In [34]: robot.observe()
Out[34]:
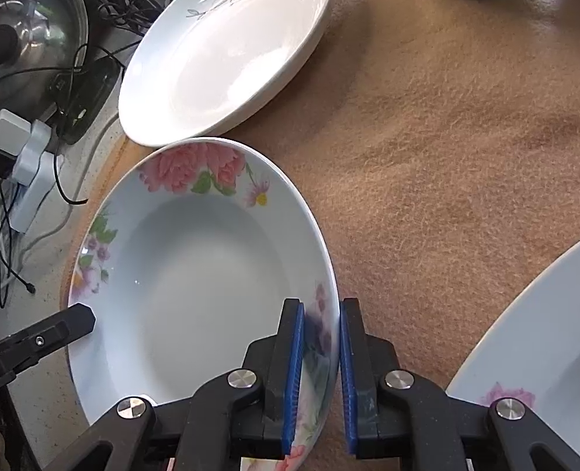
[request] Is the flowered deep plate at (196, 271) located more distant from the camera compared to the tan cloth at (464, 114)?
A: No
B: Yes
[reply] B: Yes
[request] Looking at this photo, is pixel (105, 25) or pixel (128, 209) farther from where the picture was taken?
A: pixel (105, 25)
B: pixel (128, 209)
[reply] A: pixel (105, 25)
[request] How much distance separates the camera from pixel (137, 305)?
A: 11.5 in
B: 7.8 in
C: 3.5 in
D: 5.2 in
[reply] B: 7.8 in
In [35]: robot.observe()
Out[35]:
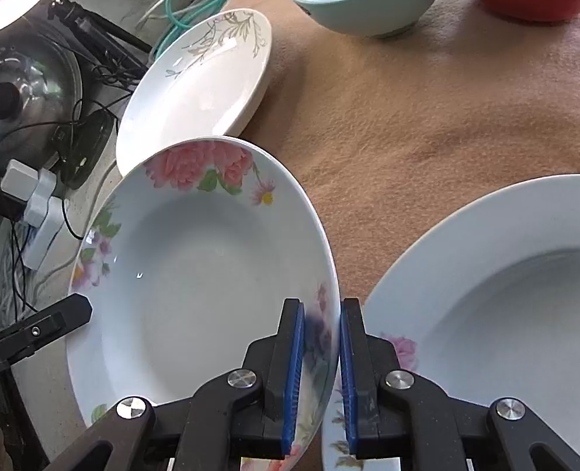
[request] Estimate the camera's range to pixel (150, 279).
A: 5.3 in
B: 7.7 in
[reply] B: 7.7 in
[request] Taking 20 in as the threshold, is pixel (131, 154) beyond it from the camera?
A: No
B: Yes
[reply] A: No
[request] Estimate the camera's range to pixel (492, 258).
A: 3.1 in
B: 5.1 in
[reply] B: 5.1 in
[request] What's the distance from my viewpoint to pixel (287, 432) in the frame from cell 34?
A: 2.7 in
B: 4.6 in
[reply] A: 2.7 in
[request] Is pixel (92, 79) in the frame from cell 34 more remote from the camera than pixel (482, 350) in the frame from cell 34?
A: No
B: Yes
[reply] B: Yes
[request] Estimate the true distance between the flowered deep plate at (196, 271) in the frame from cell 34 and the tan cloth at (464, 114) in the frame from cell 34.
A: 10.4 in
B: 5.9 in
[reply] B: 5.9 in
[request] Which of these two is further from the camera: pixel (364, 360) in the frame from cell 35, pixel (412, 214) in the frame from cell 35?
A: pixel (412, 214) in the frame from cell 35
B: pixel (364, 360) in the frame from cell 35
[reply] A: pixel (412, 214) in the frame from cell 35
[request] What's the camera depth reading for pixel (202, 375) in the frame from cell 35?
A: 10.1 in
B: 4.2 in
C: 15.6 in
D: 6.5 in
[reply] D: 6.5 in
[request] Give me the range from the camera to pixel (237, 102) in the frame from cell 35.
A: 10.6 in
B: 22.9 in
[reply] A: 10.6 in
